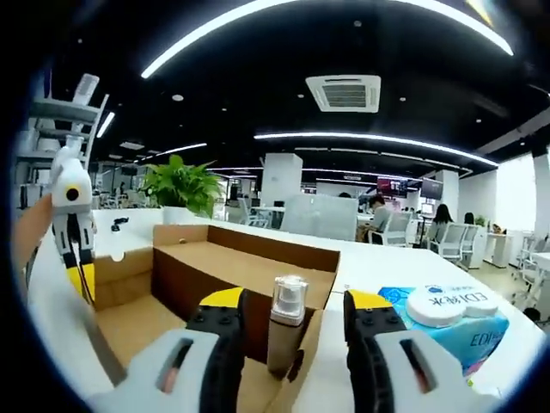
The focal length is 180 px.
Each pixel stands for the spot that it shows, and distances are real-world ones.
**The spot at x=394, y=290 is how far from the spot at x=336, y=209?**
The distance is about 0.934 m.

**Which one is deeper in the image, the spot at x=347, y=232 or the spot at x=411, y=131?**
The spot at x=411, y=131, I'd say.

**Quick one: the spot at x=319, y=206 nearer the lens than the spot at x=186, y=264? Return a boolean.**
False

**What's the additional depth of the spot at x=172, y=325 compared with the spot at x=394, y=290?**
I'd say 0.026 m.

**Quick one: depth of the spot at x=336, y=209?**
About 1.066 m from the camera.

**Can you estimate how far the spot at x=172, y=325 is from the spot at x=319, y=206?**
Just about 1.006 m.

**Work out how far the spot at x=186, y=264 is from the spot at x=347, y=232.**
roughly 0.917 m

